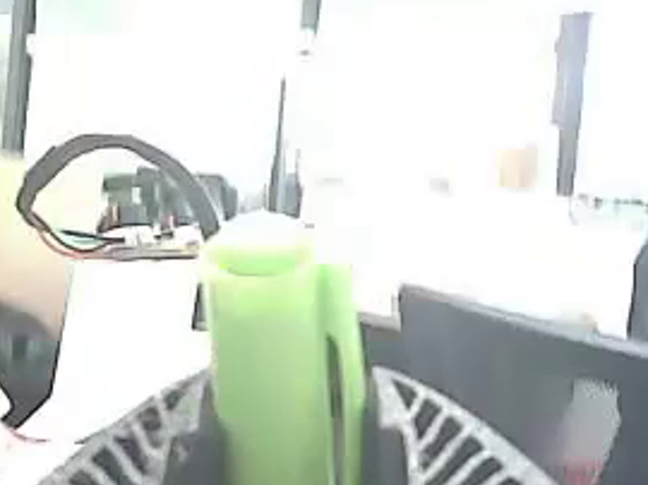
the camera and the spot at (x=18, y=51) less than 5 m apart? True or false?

true

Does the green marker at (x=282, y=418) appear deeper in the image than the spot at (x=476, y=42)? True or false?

false

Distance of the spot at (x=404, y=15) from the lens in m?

2.96 m

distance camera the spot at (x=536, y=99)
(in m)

2.60 m

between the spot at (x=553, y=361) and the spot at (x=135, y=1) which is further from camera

the spot at (x=135, y=1)

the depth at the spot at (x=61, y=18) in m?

2.87 m

